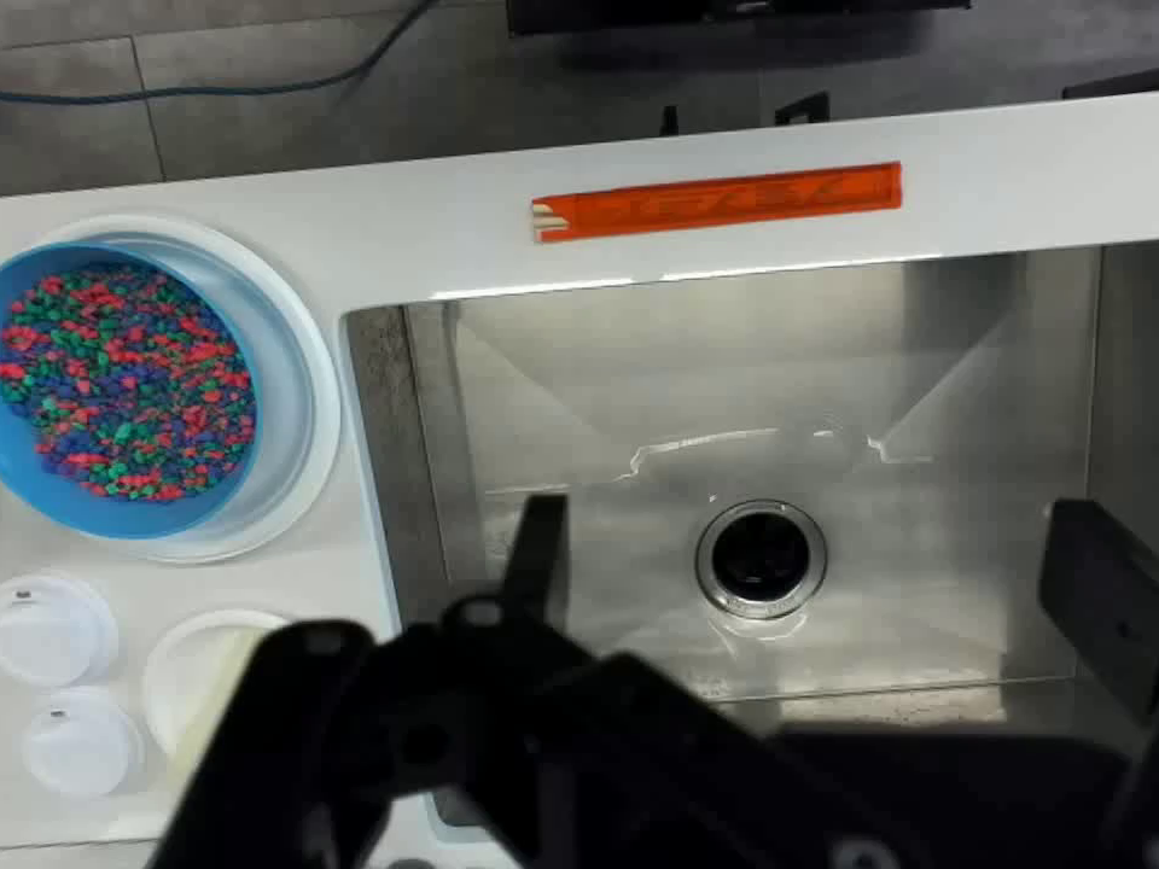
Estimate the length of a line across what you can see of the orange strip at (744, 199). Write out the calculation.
Real size ≈ 21.8 cm
Endpoints: (534, 220), (901, 184)
Size in the image = √((901 - 534)² + (220 - 184)²) = 369 px
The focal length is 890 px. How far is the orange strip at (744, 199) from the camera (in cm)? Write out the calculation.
Depth = focal length × real size / size in the image = 890 × 21.8 / 369 = 52.6 cm
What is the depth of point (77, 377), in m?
0.504
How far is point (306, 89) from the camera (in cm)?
139.1
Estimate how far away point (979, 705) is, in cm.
80.3
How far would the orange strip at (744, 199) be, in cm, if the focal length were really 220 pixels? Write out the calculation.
Depth = focal length × real size / size in the image = 220 × 21.8 / 369 = 13.0 cm
